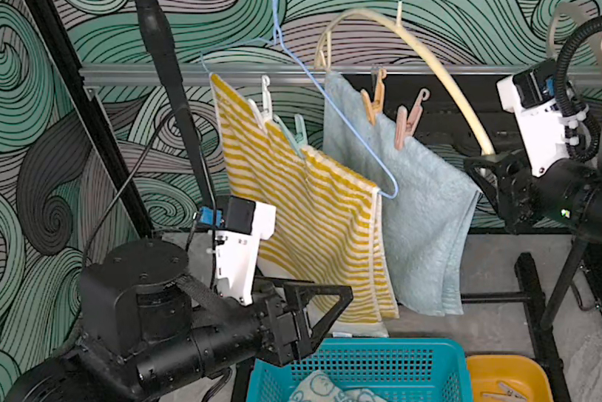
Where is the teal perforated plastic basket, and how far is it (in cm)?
(427, 380), 97.0 cm
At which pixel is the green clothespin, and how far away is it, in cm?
(300, 136), 67.0 cm
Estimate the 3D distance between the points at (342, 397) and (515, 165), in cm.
53.6
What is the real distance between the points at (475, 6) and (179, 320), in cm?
76.3
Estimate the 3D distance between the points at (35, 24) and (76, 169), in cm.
24.6
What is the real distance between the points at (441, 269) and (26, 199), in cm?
67.7
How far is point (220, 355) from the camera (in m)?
0.442
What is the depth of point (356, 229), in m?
0.662
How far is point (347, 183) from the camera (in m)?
0.629
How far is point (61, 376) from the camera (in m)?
0.378
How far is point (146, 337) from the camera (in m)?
0.382
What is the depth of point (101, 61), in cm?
97.1
